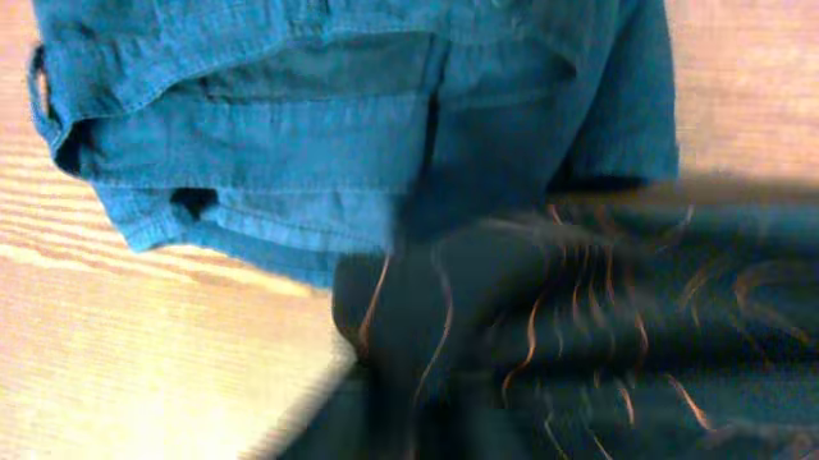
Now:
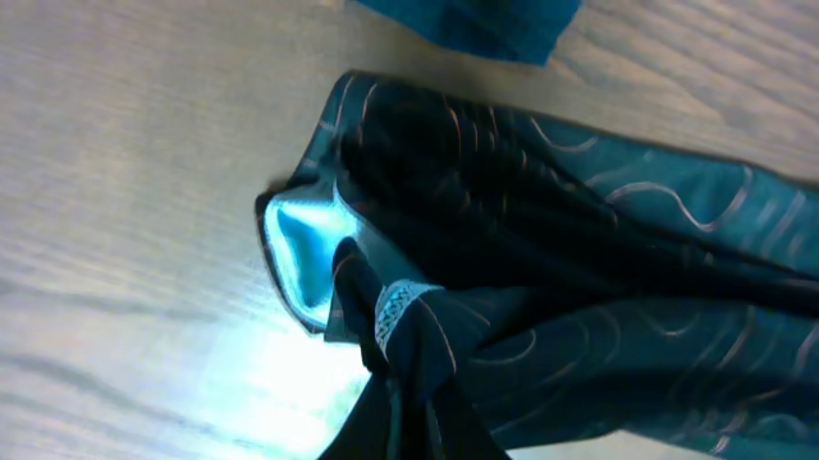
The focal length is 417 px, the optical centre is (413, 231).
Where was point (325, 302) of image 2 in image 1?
out of view
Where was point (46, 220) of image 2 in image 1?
out of view
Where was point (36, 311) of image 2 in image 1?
out of view
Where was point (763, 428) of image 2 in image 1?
out of view
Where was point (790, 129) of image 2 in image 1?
out of view
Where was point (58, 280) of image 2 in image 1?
out of view
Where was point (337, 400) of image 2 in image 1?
out of view
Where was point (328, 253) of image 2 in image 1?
out of view
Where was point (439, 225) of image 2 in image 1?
out of view
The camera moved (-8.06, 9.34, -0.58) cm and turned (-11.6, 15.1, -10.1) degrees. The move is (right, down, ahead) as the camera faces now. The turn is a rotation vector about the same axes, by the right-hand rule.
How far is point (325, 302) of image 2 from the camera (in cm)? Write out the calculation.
In image 1: out of view, so can't triangulate
Estimated depth ≈ 21.7 cm
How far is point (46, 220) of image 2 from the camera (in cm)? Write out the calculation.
In image 1: out of view, so can't triangulate
Estimated depth ≈ 22.7 cm
